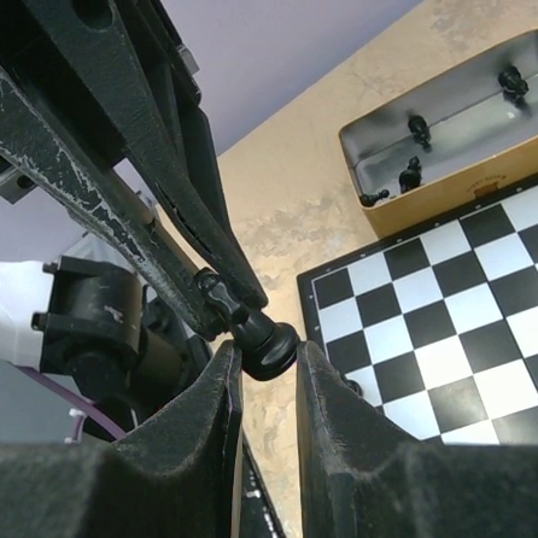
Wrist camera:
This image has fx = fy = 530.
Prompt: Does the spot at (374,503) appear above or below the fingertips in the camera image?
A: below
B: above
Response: A

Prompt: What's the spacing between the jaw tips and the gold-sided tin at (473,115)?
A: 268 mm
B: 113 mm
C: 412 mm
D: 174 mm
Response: C

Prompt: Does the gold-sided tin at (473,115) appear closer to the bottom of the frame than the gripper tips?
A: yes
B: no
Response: B

